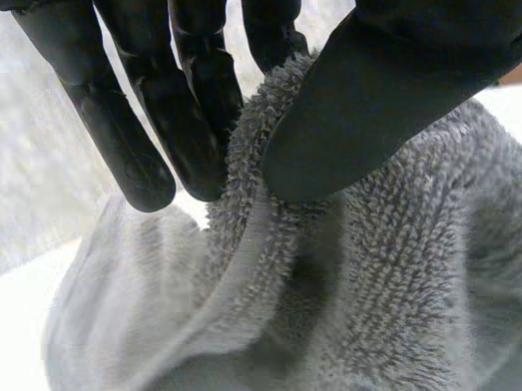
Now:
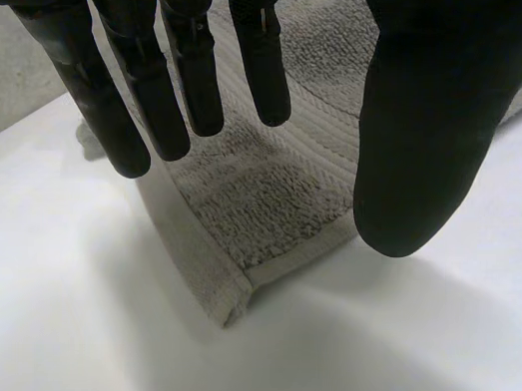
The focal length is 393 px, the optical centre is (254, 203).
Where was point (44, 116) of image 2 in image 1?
[29, 275]
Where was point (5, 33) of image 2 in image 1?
[17, 201]
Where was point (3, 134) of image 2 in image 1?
out of view
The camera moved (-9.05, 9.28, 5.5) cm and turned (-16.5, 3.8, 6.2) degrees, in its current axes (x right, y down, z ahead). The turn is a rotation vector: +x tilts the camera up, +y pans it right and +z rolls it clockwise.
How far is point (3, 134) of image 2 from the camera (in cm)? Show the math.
In image 1: out of view, so can't triangulate
Depth by eye: about 51.2 cm
